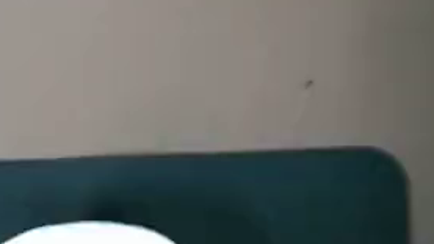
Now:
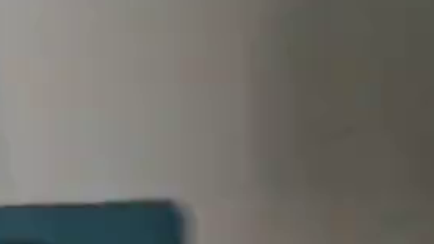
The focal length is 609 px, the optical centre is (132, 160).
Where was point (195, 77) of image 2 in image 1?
out of view
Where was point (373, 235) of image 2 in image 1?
out of view
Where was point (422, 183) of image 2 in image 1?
out of view
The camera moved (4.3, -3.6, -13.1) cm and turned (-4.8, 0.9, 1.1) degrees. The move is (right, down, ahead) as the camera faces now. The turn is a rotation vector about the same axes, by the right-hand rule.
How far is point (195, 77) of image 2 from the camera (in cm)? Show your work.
In image 1: out of view, so can't triangulate
Estimated depth ≈ 29.5 cm
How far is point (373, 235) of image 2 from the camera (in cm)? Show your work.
In image 1: out of view, so can't triangulate
Estimated depth ≈ 29.1 cm
